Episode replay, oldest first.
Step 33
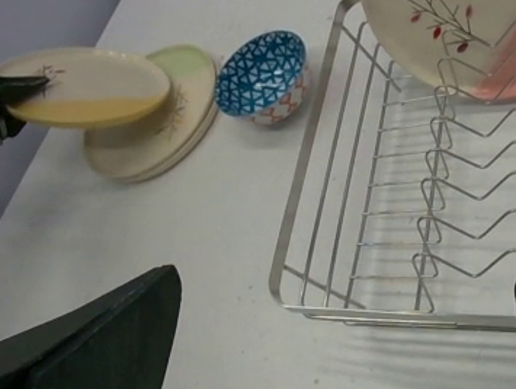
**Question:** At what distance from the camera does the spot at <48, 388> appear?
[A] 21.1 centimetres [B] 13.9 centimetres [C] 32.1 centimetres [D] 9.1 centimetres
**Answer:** D

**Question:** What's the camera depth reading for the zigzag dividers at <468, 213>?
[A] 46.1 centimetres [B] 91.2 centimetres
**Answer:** A

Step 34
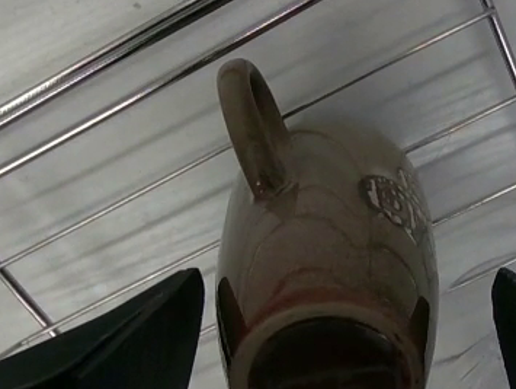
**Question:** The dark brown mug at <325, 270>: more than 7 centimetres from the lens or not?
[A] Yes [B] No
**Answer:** A

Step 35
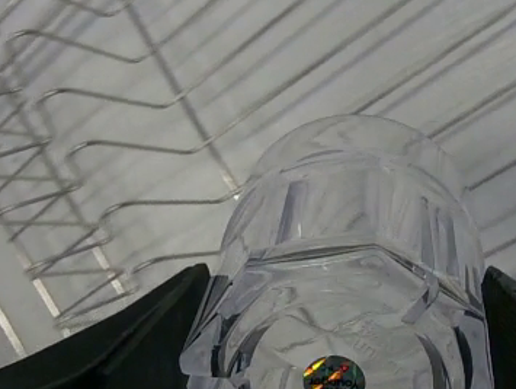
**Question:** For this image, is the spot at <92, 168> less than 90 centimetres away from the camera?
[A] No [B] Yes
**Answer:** B

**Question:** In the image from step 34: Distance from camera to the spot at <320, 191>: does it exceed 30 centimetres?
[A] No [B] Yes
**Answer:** A

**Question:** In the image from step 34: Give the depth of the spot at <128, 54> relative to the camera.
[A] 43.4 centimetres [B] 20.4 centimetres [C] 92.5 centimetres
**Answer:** B

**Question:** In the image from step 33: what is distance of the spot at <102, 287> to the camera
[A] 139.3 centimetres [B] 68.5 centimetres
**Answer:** B

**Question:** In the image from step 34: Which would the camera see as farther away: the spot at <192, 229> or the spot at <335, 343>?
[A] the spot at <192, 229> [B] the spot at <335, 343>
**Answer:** A

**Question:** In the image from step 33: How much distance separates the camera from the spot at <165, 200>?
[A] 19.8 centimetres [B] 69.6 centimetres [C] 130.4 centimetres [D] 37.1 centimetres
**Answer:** B

